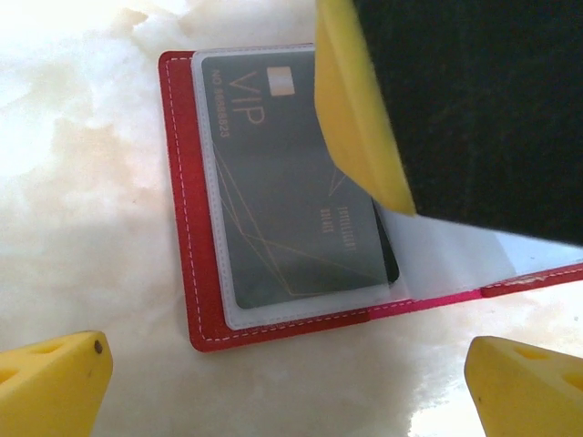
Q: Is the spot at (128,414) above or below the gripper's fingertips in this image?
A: below
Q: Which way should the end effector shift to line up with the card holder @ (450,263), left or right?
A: right
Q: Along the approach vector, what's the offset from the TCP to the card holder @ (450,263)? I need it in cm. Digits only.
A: 2.0
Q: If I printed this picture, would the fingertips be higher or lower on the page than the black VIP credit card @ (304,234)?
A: lower
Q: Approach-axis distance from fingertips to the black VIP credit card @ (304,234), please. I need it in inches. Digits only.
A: 1.3
